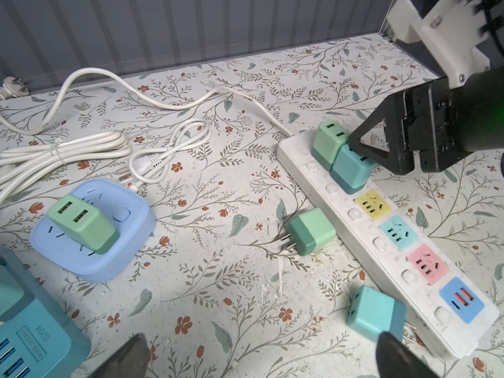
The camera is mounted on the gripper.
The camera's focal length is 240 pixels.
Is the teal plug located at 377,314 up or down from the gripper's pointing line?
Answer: down
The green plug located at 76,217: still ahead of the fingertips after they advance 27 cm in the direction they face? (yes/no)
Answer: no
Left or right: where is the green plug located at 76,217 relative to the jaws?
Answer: left
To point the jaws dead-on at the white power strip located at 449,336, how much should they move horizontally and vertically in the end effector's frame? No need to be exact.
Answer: 0.18 m to the right / 0.11 m down
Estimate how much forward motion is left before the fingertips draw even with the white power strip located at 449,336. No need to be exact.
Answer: 0.09 m
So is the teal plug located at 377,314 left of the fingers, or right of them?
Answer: right
